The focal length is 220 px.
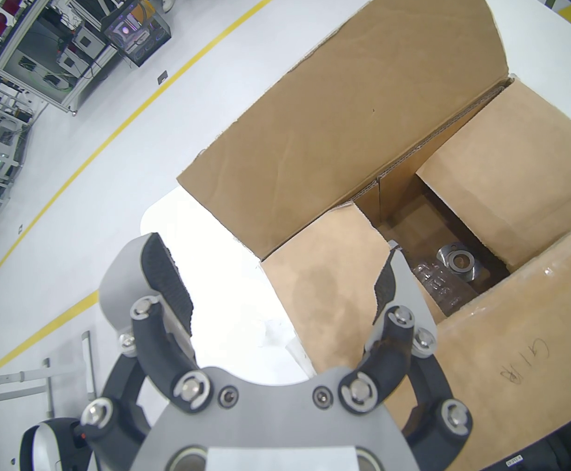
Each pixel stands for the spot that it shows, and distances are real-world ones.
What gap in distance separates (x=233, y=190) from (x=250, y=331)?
0.30 m

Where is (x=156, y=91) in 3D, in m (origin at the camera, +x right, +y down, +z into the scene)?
(-1.119, -1.249, 1.841)

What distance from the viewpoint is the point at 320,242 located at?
0.733 ft

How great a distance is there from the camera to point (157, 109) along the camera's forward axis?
1760 millimetres

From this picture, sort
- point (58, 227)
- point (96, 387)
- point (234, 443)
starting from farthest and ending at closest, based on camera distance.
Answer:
1. point (58, 227)
2. point (96, 387)
3. point (234, 443)

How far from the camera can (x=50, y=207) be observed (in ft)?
7.11

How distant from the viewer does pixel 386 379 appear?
0.06m

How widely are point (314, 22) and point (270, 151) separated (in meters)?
1.72

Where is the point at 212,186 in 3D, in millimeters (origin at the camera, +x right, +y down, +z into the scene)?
(-67, -45, 202)

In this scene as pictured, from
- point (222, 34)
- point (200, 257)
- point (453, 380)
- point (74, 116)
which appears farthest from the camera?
point (74, 116)

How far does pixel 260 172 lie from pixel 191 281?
0.37m

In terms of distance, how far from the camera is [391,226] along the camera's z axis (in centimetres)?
34.6

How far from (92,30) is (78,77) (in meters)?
0.53

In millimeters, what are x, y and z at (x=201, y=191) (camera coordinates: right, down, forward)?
(-77, -40, 203)

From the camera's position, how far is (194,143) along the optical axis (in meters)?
1.48

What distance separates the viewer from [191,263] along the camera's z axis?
494 mm

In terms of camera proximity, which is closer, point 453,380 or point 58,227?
point 453,380

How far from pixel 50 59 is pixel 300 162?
3.68 meters

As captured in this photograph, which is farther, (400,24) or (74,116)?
(74,116)

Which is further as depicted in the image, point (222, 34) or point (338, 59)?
point (222, 34)

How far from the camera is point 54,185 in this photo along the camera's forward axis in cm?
224.7

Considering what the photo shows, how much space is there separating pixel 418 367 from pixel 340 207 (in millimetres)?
167

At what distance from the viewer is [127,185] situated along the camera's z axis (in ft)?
5.49
